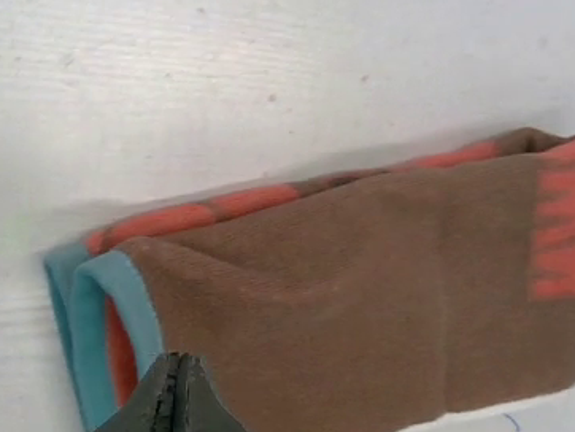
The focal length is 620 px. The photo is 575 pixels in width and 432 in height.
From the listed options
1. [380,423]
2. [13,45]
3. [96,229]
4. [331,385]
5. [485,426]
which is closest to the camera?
[13,45]

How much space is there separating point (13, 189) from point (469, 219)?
0.185 m

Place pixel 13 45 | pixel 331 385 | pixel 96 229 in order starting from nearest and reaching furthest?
pixel 13 45, pixel 96 229, pixel 331 385

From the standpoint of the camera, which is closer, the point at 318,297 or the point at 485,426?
the point at 318,297

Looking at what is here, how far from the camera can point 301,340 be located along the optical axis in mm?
248

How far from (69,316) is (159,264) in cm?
3.7

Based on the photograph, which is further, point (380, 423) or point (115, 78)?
point (380, 423)

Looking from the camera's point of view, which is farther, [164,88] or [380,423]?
[380,423]

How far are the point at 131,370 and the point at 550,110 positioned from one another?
0.240 m

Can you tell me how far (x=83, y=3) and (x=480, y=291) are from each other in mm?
206

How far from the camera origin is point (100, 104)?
226 millimetres

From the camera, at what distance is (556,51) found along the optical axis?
1.049 feet

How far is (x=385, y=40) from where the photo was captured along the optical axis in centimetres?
27.6

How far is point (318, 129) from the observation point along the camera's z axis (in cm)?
26.8

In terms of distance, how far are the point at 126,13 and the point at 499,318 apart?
0.695 feet

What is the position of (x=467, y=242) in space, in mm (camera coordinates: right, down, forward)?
(77, 12, 277)

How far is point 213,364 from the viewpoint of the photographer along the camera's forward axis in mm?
228

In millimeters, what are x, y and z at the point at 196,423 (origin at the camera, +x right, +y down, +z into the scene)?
(-15, 33, 96)

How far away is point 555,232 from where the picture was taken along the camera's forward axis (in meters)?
0.291

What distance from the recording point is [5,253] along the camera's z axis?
0.712ft

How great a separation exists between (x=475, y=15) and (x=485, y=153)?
0.203 ft

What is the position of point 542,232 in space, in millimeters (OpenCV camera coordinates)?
(112, 8, 289)

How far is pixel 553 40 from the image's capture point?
0.318 m
